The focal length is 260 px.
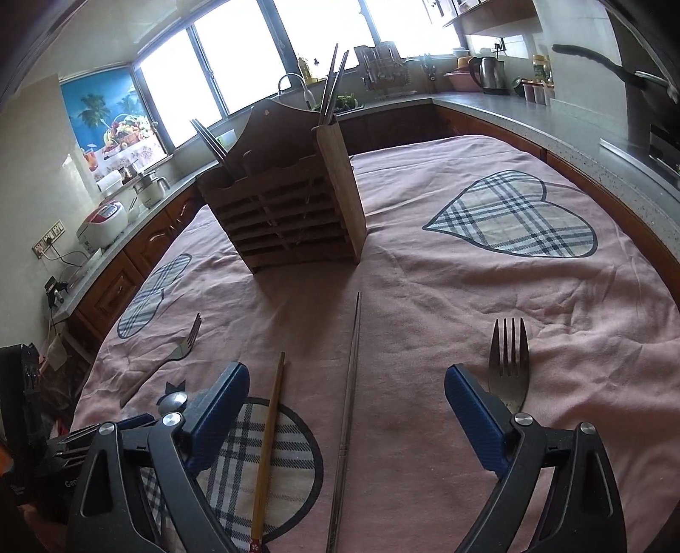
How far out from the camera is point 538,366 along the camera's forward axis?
12.6cm

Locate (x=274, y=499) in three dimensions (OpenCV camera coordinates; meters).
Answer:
(-0.044, 0.129, 0.120)

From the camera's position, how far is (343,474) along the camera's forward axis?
125 millimetres

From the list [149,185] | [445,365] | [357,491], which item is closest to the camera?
[357,491]

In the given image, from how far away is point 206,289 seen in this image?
1.025 feet

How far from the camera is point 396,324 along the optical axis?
192mm

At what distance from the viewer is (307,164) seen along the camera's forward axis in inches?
7.77

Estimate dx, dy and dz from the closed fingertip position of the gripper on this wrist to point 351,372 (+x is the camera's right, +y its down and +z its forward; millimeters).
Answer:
(3, 19, 44)

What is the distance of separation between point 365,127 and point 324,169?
1174 mm

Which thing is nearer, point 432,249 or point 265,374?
point 265,374

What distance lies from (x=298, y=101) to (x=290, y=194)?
1.725 m

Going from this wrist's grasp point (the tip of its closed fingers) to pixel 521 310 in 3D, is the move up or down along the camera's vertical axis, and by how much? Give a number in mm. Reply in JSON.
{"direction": "up", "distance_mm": 23}

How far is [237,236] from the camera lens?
0.272 m

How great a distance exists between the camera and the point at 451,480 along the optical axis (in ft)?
0.343

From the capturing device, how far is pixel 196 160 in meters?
1.754

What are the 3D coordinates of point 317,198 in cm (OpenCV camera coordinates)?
(-2.5, -8.3, 22.1)

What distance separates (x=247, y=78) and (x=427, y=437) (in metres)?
2.341

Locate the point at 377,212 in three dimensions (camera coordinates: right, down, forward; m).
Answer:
(0.040, -0.101, 0.322)

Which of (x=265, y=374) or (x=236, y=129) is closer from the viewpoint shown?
(x=265, y=374)

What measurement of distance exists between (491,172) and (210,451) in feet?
1.418

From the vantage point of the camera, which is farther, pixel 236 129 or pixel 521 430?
pixel 236 129

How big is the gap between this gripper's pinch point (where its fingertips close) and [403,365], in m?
0.053

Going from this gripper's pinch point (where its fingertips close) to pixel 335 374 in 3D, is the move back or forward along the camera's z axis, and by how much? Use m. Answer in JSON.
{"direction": "forward", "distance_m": 0.047}

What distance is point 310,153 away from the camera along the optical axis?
0.789 feet

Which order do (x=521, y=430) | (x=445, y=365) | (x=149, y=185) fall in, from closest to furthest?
1. (x=521, y=430)
2. (x=445, y=365)
3. (x=149, y=185)

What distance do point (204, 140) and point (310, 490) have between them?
0.356 metres
